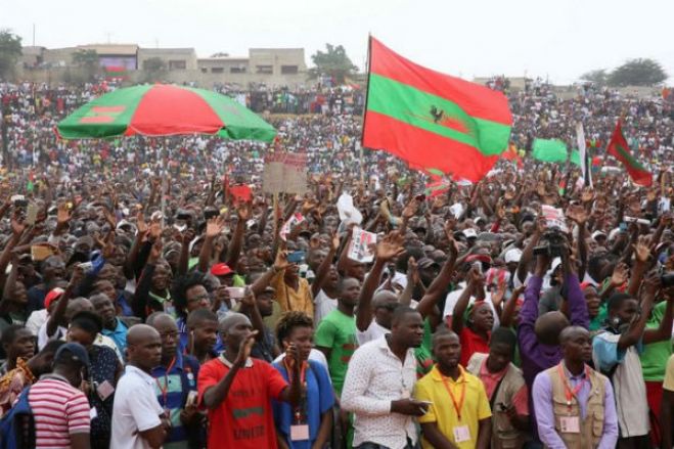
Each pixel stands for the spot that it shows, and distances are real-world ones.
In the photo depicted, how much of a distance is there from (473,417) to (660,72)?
220ft

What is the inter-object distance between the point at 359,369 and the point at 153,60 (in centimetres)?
5877

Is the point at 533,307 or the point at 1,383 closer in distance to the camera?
the point at 1,383

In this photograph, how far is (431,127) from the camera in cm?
1277

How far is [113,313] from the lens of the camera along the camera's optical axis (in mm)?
5992

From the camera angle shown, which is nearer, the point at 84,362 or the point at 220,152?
the point at 84,362

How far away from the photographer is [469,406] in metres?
5.48

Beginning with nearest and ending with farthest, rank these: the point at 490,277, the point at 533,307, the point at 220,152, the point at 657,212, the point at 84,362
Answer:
the point at 84,362, the point at 533,307, the point at 490,277, the point at 657,212, the point at 220,152

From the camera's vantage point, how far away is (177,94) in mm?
9641

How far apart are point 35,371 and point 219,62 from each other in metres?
67.7

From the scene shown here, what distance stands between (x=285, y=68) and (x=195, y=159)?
32011 mm

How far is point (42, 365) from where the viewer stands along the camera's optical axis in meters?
5.04

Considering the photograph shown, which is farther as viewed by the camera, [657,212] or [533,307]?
[657,212]

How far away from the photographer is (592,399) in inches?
221

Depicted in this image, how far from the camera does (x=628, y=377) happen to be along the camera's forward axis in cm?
630

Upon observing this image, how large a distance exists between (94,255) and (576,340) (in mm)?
3288

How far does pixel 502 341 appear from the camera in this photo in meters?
6.02

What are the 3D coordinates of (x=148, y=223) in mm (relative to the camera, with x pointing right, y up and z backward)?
(-1401, 8, -8039)

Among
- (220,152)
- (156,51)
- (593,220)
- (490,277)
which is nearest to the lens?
(490,277)

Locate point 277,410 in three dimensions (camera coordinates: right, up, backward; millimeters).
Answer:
(-292, -917, -5320)

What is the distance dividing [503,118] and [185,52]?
58617 mm

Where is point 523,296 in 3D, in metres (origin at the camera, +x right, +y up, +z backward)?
(1.23, -0.47, -7.13)

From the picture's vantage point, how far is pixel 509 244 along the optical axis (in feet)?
32.9
